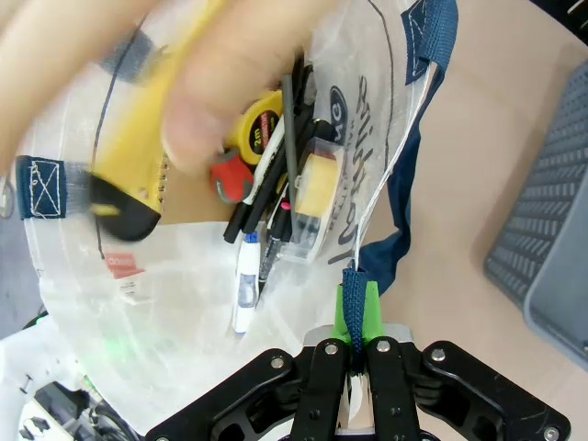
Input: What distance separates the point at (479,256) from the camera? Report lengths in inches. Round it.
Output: ~12 in
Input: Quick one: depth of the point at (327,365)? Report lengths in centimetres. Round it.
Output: ~10 cm
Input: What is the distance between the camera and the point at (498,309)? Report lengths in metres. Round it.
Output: ~0.31 m
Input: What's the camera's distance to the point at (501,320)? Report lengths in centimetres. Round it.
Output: ~31 cm
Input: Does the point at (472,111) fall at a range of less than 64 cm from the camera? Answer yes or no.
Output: Yes
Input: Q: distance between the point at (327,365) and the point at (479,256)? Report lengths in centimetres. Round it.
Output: ~29 cm
